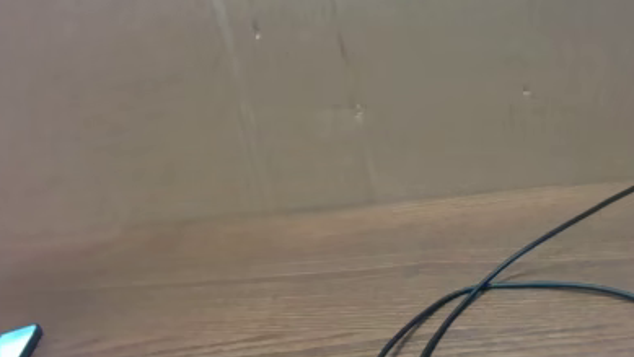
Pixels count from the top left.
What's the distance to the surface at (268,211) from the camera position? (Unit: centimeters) 71.9 centimeters
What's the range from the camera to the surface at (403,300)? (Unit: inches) 17.8 inches
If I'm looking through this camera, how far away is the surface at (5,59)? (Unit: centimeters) 76.0 centimeters
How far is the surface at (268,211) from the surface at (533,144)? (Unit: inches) 13.8 inches
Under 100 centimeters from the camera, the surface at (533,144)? yes
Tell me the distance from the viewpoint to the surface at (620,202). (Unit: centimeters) 51.0 centimeters
